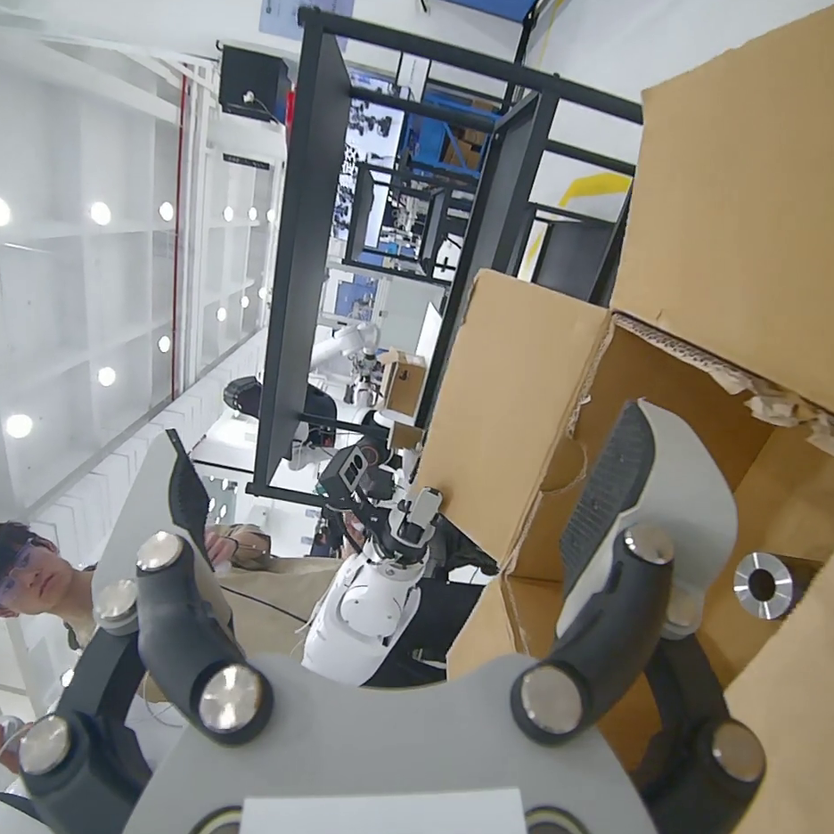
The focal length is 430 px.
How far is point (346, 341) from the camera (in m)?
1.593
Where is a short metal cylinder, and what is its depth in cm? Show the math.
Position in the image: (771, 584)
Endpoints: (769, 619), (779, 555)
Apparent size = sqrt((779 - 769)**2 + (619 - 555)**2) = 65 px
Actual size ~ 3.5 cm
Depth = focal length * actual size / apparent size = 430 * 3.5 / 65 = 23.2 cm
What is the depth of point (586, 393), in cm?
29.3
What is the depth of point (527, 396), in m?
0.319
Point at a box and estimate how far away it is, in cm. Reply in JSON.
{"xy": [403, 378], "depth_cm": 173.7}
